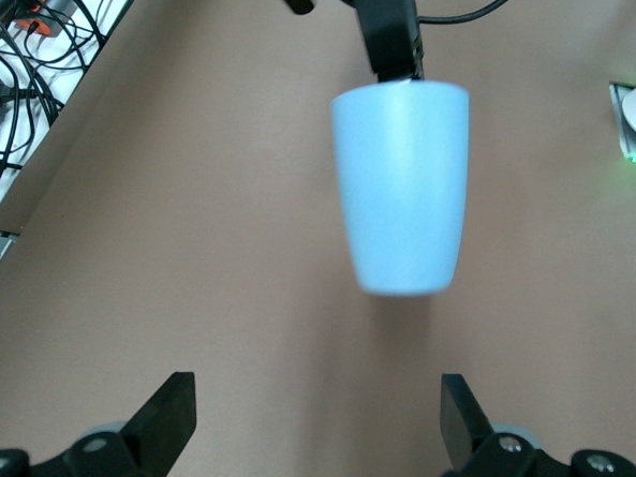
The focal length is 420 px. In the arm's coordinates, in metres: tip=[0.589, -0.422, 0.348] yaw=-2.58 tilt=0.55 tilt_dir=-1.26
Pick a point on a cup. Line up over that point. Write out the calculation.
Cup: pixel (402, 188)
Going straight down, the gripper lands at: (295, 408)
Error right in the picture ~ 0.056 m
Error up in the picture ~ 0.122 m
Picture right, in the arm's axes = (cos(yaw), sin(yaw)) = (cos(-2.58), sin(-2.58)) = (-0.846, -0.533)
Picture up, in the arm's axes = (-sin(yaw), cos(yaw)) = (0.533, -0.846)
Move = error right * picture right + error up * picture up = 0.056 * (-0.846, -0.533) + 0.122 * (0.533, -0.846) = (0.018, -0.133) m
New position = tip + move = (0.589, -0.422) + (0.018, -0.133) = (0.607, -0.555) m
Distance to move = sqrt(0.018**2 + (-0.133)**2) = 0.134 m
Lined up to begin with (within 0.02 m)? 0.134 >= 0.02, so no
